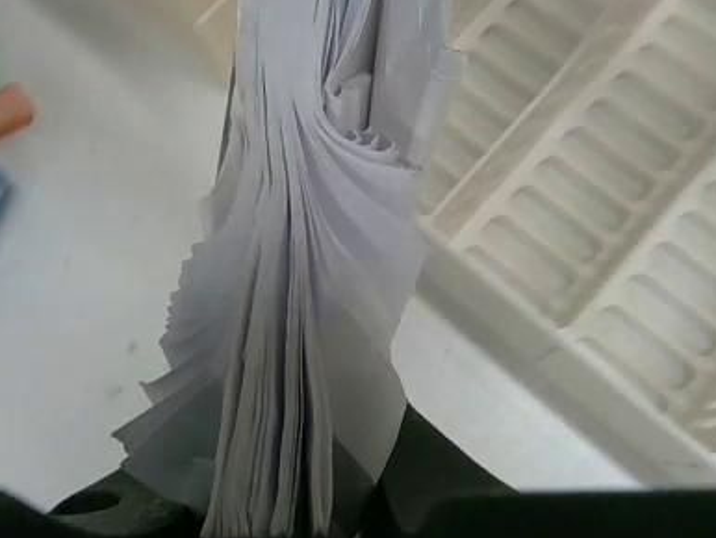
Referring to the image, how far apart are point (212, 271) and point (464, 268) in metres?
0.265

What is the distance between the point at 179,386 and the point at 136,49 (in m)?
0.437

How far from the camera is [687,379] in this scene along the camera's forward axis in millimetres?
391

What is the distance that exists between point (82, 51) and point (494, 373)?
0.334m

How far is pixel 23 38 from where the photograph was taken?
0.485 meters

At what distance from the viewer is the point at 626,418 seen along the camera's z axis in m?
0.351

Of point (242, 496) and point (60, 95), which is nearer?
point (242, 496)

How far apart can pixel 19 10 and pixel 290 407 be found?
1.648 feet

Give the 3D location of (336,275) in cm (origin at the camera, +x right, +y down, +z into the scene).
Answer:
(-0.3, 0.1, 8.6)

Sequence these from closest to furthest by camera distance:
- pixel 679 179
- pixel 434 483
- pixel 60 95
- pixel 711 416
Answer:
pixel 434 483
pixel 711 416
pixel 679 179
pixel 60 95

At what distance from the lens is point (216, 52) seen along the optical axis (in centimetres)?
41.7

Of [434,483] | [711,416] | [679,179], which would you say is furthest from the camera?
[679,179]

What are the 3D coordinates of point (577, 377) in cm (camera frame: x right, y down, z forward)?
(10.5, 5.2, 35.4)

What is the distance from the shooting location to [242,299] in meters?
0.084

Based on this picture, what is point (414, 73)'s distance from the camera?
3.77 inches

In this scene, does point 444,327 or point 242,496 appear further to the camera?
point 444,327

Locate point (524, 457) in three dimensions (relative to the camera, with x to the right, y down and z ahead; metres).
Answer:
(0.089, 0.101, 0.396)

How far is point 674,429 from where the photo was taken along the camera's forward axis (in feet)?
1.010

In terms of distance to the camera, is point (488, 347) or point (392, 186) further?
point (488, 347)

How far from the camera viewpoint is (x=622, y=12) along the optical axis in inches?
17.37

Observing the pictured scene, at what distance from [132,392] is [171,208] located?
0.112 meters

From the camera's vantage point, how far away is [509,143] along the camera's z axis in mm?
430

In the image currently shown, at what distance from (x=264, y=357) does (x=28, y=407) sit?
15.64 inches
